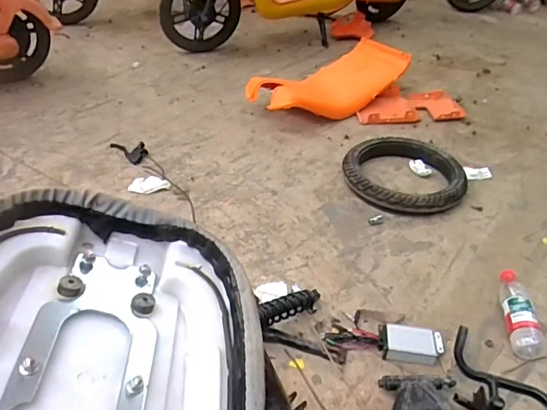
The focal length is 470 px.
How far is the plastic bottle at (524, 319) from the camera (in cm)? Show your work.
Opposite edges: (506, 269), (532, 358)
Physical size ≈ 20.5 cm
Size in pixels = √((532 - 506)² + (358 - 269)²) = 93 px
Distance from the camera = focal length · physical size / size in pixels = 470 · 20.5 / 93 = 103.6 cm
